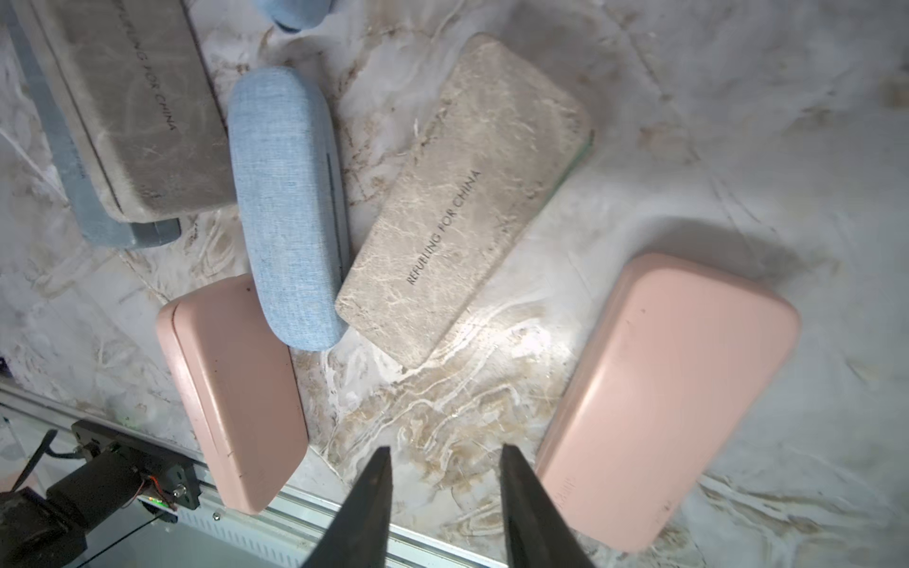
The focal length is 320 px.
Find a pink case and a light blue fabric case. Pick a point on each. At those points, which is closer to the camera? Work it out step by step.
Pink case: at (692, 340), depth: about 14.7 cm
Light blue fabric case: at (279, 119), depth: about 16.9 cm
Compare the depths: 14.7 < 16.9
Answer: pink case
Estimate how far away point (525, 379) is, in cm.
21.1
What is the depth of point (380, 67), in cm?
18.0
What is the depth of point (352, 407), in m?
0.265
